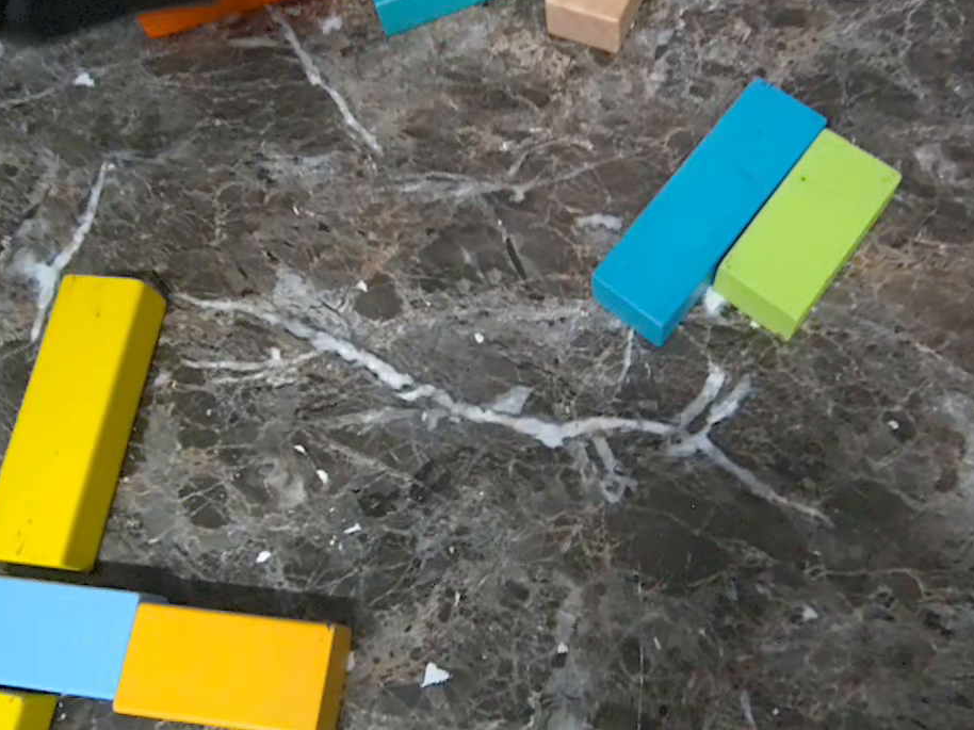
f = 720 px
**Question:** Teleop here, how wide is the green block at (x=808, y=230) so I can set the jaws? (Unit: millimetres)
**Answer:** 31

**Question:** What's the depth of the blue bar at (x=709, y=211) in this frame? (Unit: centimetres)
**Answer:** 23.4

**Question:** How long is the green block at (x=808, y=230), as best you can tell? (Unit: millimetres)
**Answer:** 65

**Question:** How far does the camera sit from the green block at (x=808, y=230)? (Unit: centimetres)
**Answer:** 22.9

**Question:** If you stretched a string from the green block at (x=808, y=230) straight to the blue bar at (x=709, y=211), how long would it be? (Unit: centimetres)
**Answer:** 3.2

